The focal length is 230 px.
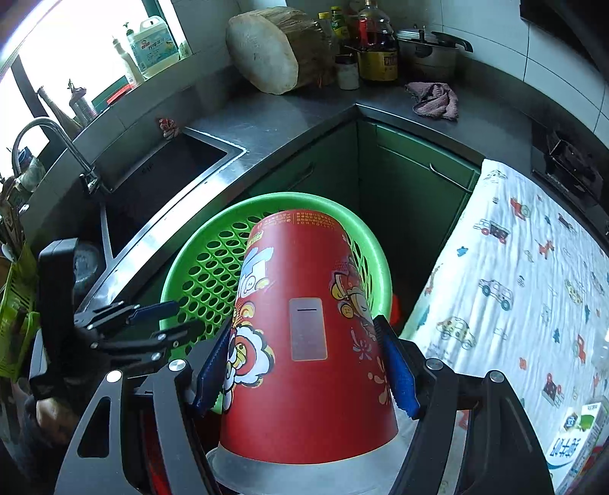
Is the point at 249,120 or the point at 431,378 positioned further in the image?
the point at 249,120

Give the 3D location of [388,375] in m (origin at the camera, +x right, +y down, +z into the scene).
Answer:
(0.035, 0.047, 0.082)

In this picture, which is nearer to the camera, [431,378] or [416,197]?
[431,378]

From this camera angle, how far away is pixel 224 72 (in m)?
0.608

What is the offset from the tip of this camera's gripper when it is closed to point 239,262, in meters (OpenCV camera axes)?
(-0.104, -0.031, 0.236)

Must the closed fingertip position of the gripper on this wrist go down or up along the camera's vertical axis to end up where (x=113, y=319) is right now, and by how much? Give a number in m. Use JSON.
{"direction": "down", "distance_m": 0.021}

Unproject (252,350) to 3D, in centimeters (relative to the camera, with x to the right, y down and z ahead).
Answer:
(-1.7, 3.0, 7.3)

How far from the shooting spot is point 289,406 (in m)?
0.058

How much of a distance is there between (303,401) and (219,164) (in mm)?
463

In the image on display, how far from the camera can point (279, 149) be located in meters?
0.412

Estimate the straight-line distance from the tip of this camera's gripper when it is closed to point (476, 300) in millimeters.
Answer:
193

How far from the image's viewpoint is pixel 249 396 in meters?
0.063

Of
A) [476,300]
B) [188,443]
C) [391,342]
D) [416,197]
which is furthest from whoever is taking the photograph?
[416,197]

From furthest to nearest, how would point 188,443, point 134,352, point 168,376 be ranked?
point 134,352
point 168,376
point 188,443

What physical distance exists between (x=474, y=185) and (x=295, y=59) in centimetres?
49.6

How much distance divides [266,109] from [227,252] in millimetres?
435

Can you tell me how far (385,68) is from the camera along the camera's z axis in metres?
0.470

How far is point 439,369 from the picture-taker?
6.5cm

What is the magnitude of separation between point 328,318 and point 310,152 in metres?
0.475

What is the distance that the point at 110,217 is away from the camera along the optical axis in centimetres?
48.4

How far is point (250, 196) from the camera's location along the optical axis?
17.27 inches

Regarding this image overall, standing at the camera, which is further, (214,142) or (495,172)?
(214,142)

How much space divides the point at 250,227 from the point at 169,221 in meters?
0.173

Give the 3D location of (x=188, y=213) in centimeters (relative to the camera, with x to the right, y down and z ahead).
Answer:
(-20.0, -8.1, 36.9)

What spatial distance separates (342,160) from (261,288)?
22.51 inches

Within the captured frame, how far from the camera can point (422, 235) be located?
644 mm

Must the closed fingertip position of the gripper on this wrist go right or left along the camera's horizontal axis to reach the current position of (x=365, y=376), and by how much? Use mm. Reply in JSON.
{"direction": "right", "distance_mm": 20}
